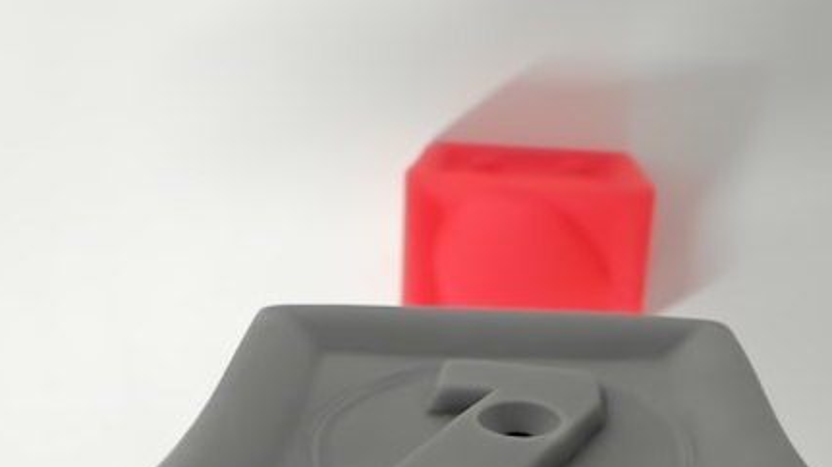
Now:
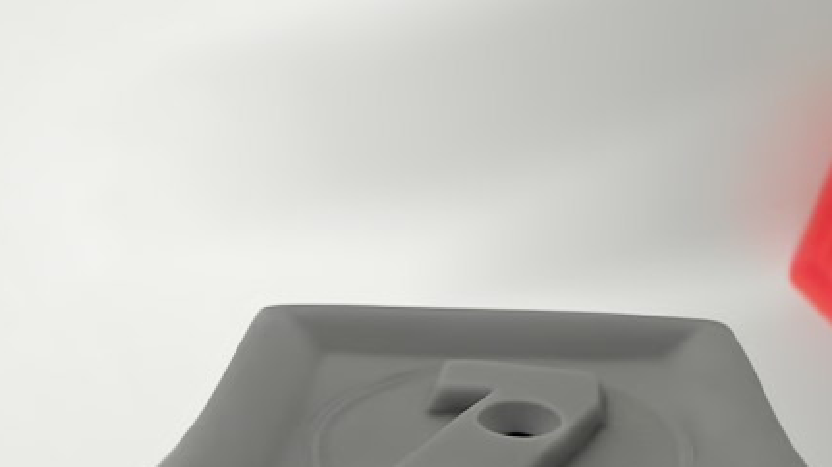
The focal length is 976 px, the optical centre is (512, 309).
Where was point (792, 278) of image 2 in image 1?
hidden
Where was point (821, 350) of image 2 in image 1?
hidden
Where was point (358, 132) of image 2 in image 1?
out of view
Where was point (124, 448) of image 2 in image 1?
out of view
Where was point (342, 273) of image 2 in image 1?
[18, 418]
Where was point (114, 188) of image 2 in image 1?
out of view
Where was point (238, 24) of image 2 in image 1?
out of view
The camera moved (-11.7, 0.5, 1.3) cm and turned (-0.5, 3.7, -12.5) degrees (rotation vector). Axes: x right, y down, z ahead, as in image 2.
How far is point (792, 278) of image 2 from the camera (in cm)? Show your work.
Same point in image 1: hidden, so can't triangulate
Estimated depth ≈ 25.4 cm
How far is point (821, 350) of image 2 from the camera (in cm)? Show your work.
Same point in image 1: hidden, so can't triangulate
Estimated depth ≈ 26.3 cm
